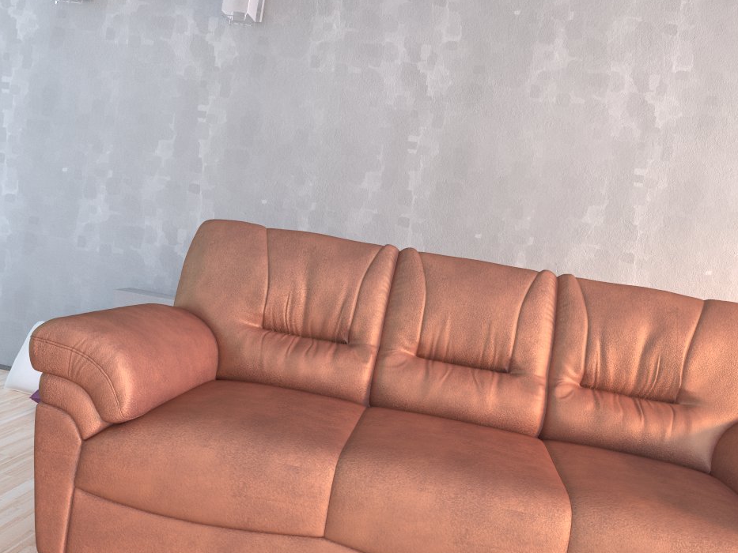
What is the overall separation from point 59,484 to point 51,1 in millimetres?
2742

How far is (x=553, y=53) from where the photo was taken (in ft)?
10.7

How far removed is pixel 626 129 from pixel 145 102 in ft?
7.60

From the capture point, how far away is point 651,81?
3.20 meters

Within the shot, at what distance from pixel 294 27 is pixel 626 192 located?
1.75 meters

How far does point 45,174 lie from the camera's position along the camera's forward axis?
11.7ft

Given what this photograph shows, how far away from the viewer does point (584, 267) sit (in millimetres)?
3269

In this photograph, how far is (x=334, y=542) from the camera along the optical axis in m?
1.68

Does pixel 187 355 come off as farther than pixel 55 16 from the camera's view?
No

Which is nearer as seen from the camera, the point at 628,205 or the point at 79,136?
the point at 628,205

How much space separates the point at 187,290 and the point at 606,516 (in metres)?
1.53

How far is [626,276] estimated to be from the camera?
3248mm

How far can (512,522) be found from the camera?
1602 millimetres

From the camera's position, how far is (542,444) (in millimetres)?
2116

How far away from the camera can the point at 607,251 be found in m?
3.25

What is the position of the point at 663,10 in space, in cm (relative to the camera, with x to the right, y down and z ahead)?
(133, -120, 319)

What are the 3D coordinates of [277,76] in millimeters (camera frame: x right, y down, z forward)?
(-445, -973, 3408)

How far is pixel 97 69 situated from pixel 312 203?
1285 millimetres

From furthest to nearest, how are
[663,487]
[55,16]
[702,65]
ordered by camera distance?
[55,16] → [702,65] → [663,487]

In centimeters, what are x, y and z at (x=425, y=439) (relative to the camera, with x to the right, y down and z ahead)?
(16, 45, 191)

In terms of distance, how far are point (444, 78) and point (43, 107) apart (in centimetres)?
202

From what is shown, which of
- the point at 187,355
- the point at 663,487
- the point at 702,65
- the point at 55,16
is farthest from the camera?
the point at 55,16

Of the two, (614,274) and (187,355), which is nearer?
(187,355)
